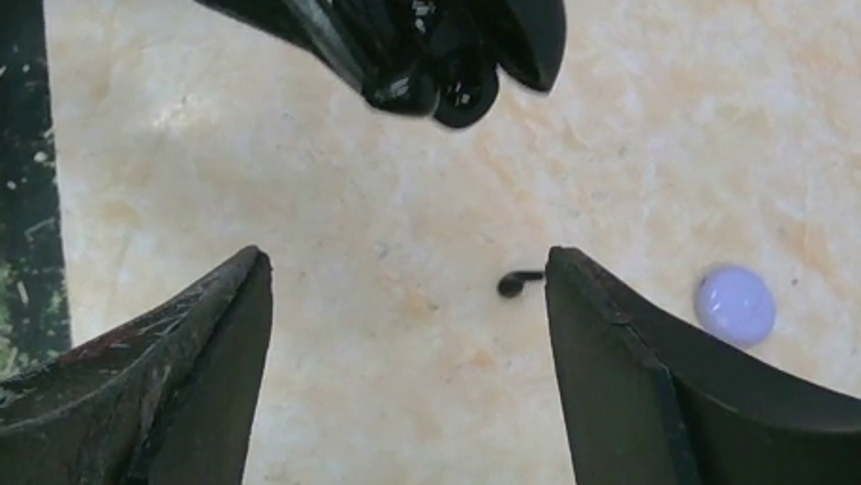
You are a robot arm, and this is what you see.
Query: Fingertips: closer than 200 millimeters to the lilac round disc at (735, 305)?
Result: no
